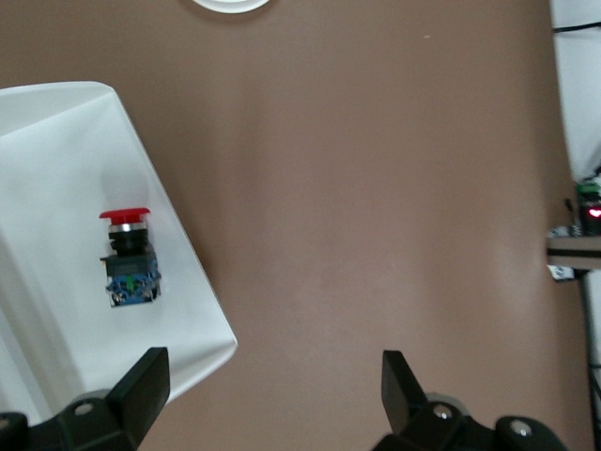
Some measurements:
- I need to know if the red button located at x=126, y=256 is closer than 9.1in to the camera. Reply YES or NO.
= NO.
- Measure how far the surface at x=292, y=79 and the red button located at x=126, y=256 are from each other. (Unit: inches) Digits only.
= 12.7
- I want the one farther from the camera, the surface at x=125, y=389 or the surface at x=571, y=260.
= surface at x=571, y=260
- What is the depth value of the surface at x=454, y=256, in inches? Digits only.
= 20.0
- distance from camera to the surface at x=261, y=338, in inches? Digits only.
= 18.7
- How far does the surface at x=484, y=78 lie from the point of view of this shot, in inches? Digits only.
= 20.5
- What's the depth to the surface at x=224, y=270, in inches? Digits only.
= 18.6
